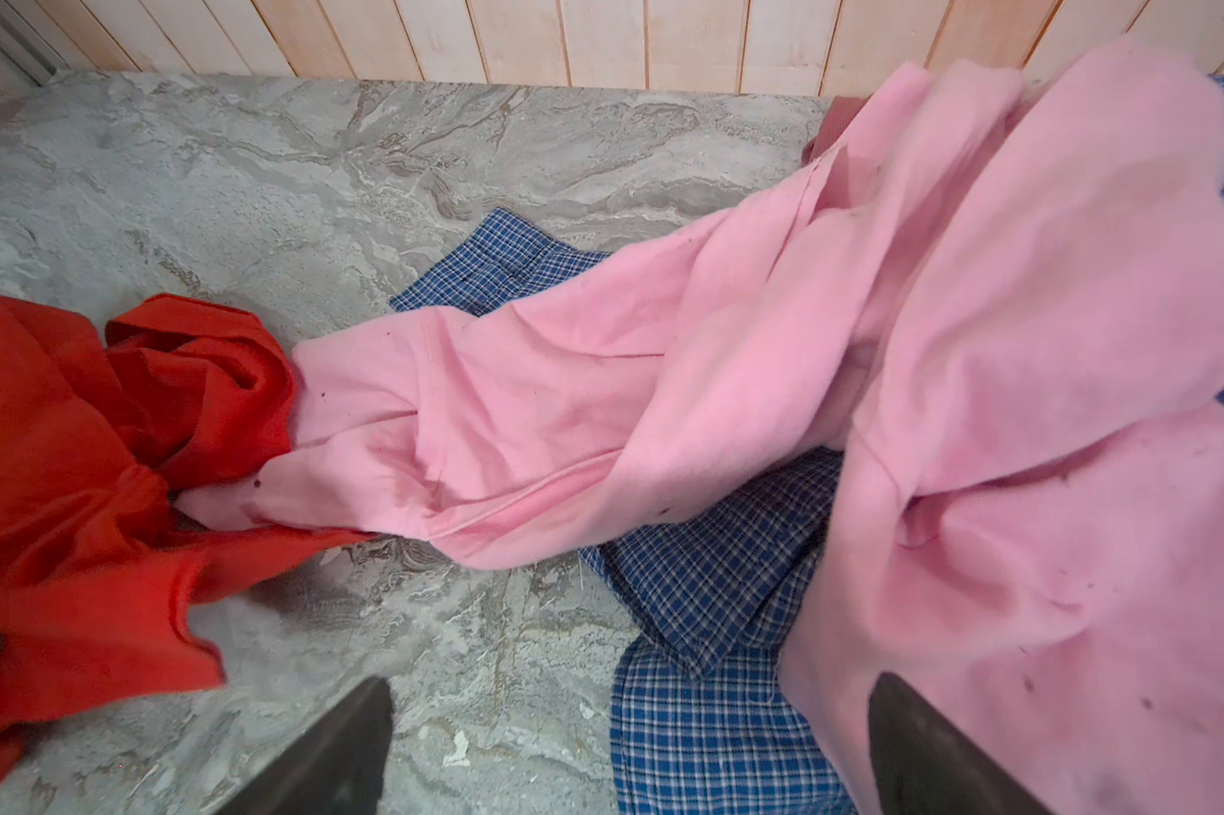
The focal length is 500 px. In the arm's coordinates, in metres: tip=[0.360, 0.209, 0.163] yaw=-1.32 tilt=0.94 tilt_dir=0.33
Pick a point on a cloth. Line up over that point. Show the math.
Cloth: pixel (89, 427)
Spot straight below the gripper: (658, 695)
Error right in the image: about -0.245 m
Error up in the image: about 0.100 m
Image right, in the arm's axes = (cos(yaw), sin(yaw)) = (cos(-1.32), sin(-1.32)) = (0.248, -0.969)
Image up, in the arm's axes = (-sin(yaw), cos(yaw)) = (0.969, 0.248)
Move = error right * image right + error up * image up = -0.245 * (0.248, -0.969) + 0.100 * (0.969, 0.248) = (0.036, 0.262) m
New position = tip + move = (0.360, 0.209) + (0.036, 0.262) = (0.396, 0.471) m
Length of the move = sqrt(0.036^2 + 0.262^2) = 0.264 m
Lined up to begin with (within 0.02 m)? 0.264 >= 0.02, so no
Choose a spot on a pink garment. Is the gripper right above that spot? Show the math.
Pink garment: pixel (994, 298)
Spot straight below the gripper: (658, 695)
Error right in the image: about 0.090 m
Error up in the image: about 0.080 m
Image right, in the arm's axes = (cos(yaw), sin(yaw)) = (cos(-1.32), sin(-1.32)) = (0.248, -0.969)
Image up, in the arm's axes = (-sin(yaw), cos(yaw)) = (0.969, 0.248)
Move = error right * image right + error up * image up = 0.090 * (0.248, -0.969) + 0.080 * (0.969, 0.248) = (0.100, -0.067) m
New position = tip + move = (0.360, 0.209) + (0.100, -0.067) = (0.460, 0.142) m
Length of the move = sqrt(0.100^2 + (-0.067)^2) = 0.120 m
Lined up (within 0.02 m)? 0.120 >= 0.02, so no
